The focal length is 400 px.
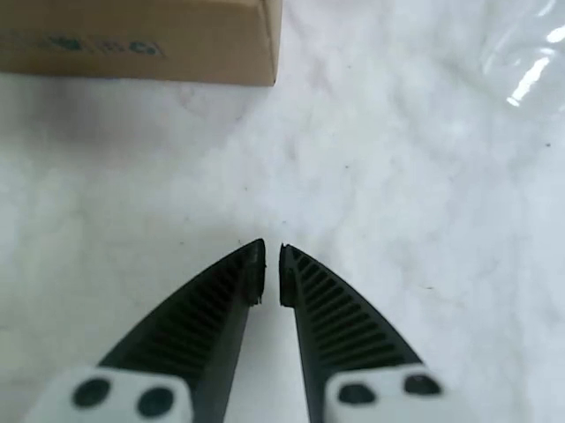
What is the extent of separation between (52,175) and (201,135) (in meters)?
0.063

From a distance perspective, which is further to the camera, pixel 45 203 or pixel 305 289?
pixel 45 203

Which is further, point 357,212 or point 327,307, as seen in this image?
point 357,212

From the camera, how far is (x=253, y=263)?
0.121 meters

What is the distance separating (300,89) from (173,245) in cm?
8.1

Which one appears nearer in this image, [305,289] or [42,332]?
[305,289]

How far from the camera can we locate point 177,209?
0.159 m

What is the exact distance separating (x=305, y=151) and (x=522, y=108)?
0.281 feet

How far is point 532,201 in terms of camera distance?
15.0 cm

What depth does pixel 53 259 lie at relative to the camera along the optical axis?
0.160 metres

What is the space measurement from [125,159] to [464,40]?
145 mm

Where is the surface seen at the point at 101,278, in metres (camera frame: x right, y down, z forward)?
(-0.069, 0.029, 0.158)

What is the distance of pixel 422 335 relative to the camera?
147 mm

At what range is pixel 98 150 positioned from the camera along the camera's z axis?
16.4 cm

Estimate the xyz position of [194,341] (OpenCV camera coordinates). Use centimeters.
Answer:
(-1.9, 3.1, 9.0)

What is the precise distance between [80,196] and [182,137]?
0.047m

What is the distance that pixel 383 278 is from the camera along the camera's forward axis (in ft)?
0.494

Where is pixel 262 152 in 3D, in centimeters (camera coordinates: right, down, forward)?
(-0.6, -2.1, 16.0)

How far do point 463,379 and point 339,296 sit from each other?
7.2 cm

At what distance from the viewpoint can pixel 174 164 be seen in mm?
162

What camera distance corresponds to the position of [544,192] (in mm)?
151
